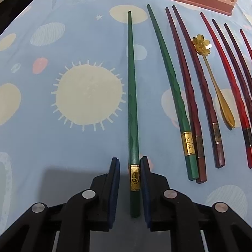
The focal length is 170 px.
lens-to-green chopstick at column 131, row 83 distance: 152 mm.
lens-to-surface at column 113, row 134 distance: 135 mm.
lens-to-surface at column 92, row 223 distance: 63 mm.
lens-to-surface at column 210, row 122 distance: 142 mm.
